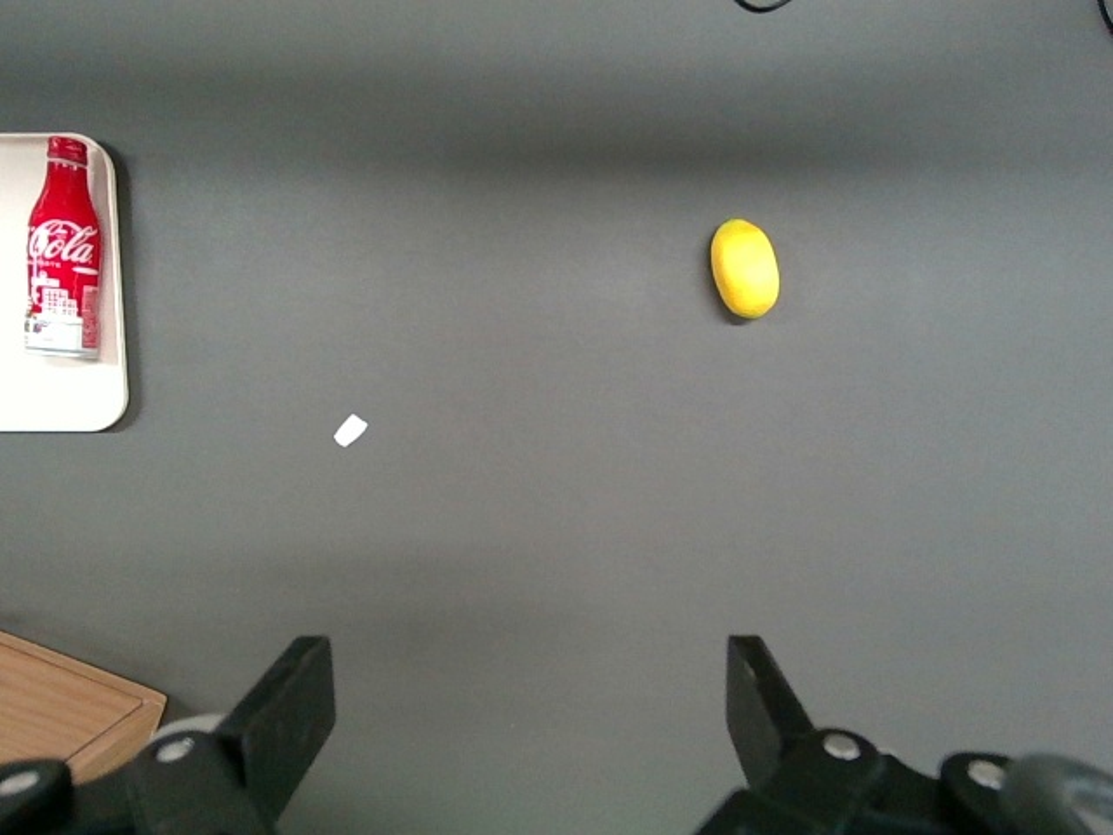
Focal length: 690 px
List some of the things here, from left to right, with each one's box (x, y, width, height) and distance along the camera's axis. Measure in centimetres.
- small white eraser: [334, 414, 35, 33]; 57.8 cm
- yellow lemon: [710, 219, 69, 99]; 52.4 cm

